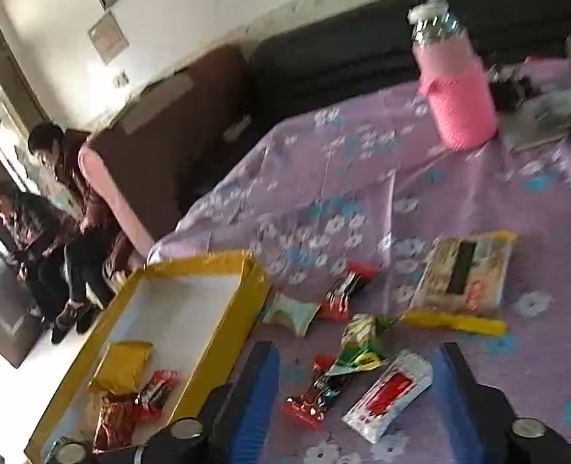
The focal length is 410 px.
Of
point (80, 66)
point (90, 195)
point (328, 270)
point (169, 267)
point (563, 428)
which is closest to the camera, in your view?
point (563, 428)

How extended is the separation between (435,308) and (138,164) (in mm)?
1478

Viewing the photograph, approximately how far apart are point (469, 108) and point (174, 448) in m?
0.479

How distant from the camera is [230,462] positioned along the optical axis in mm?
70

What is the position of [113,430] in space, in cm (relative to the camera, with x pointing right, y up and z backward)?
(-18.2, -19.6, -35.2)

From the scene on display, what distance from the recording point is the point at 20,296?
9.425ft

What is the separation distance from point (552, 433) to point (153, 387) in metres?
0.398

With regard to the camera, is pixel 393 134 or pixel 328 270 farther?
pixel 393 134

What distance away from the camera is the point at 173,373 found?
40.1 cm

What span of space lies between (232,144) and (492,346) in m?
1.642

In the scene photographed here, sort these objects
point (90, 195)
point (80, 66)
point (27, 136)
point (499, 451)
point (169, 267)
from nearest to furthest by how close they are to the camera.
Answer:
point (499, 451) → point (169, 267) → point (90, 195) → point (80, 66) → point (27, 136)

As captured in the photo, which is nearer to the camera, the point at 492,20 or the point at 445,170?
the point at 445,170

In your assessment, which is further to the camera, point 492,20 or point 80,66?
point 80,66

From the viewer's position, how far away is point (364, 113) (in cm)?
71.1

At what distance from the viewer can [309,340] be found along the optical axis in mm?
359

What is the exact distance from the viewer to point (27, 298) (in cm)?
291.4

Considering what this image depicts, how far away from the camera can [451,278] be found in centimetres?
30.7

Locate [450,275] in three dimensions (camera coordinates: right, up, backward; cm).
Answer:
(13.4, -3.6, -31.1)

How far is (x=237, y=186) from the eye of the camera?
71.3 cm

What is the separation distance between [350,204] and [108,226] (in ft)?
5.761

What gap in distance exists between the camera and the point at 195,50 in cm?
218.3

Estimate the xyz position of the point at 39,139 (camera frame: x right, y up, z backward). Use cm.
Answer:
(-131.4, 48.3, -181.3)

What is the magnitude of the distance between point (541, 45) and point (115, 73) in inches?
103.37
